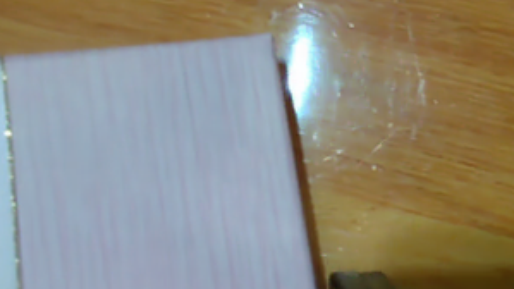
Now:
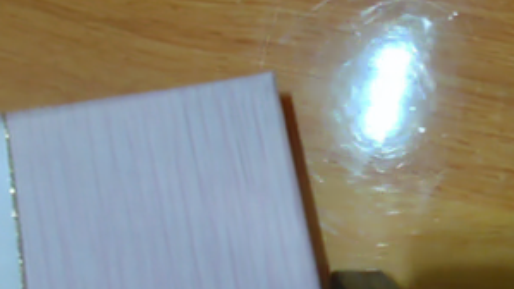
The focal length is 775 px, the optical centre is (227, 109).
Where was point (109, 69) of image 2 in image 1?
out of view
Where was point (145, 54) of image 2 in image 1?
[7, 34]
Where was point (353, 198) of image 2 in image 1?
hidden
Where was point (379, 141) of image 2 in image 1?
hidden
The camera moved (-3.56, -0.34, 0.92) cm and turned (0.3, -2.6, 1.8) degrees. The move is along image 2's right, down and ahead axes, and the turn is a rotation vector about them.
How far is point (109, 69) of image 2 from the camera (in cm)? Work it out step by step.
Match in image 1: out of view, so can't triangulate
Depth by eye ≈ 25.9 cm
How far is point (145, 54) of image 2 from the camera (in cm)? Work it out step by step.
Match in image 1: (7, 34)
Lens distortion: small
Corrected for the turn = (7, 34) rotated by (-0.3, 2.6, -1.8) degrees = (42, 45)
Shift in x = 42 - 145 = -103 px
Pixels from centre = 42 - 227 = -185 px
Depth = (focal length * move right - pixels from centre * move ahead) / shift = (775 * (-3.56) - (-185) * 0.92) / (-103) = (-2759 - (-170.2)) / (-103) = -2588.8 / (-103) = 25.1 cm
